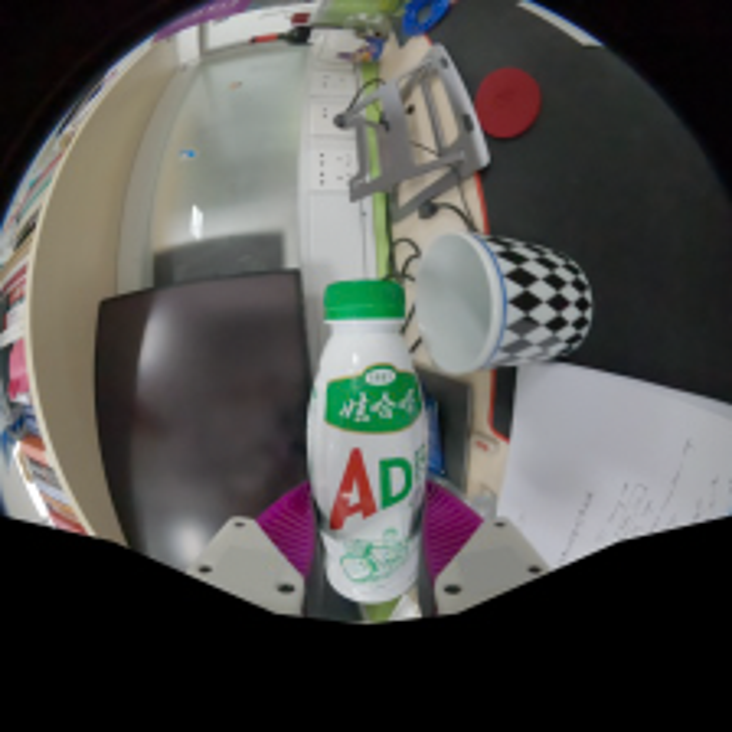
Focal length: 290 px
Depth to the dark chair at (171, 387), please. The depth is 281 millimeters.
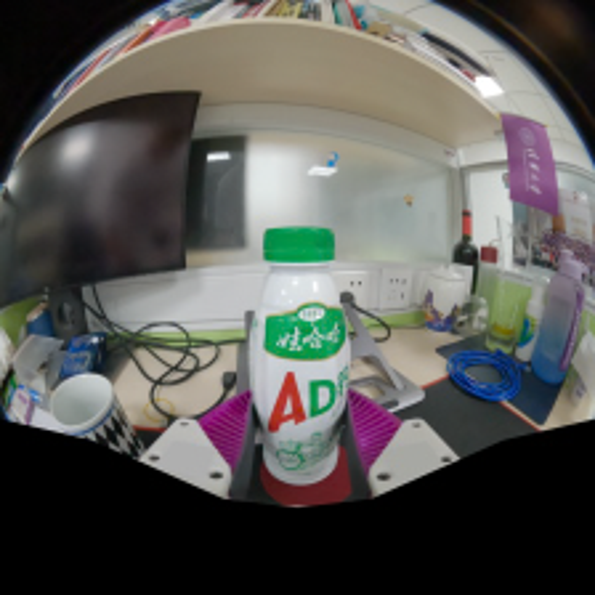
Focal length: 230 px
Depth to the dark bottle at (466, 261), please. The depth is 450 millimeters.
